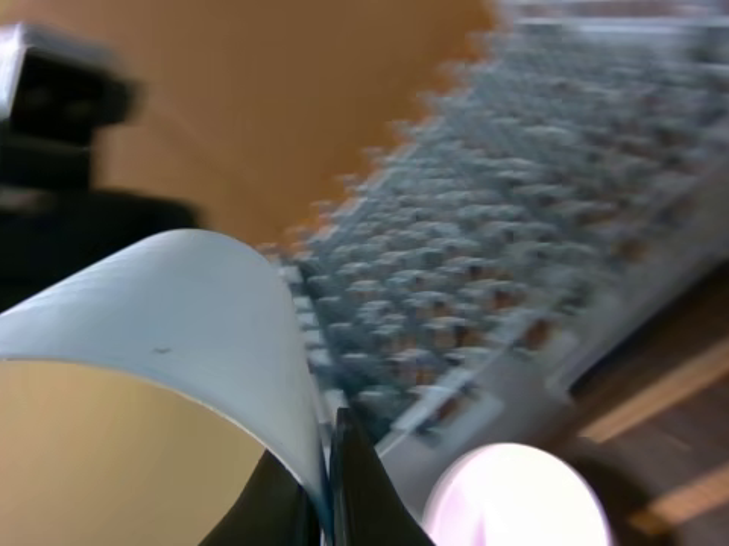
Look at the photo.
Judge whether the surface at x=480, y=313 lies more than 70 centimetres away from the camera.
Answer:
nope
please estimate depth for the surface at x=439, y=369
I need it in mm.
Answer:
494 millimetres
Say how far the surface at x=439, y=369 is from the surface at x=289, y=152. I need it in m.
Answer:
0.559 metres
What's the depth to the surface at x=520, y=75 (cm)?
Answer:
66.8 centimetres
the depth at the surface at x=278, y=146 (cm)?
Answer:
89.1 centimetres
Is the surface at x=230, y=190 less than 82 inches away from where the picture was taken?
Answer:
yep
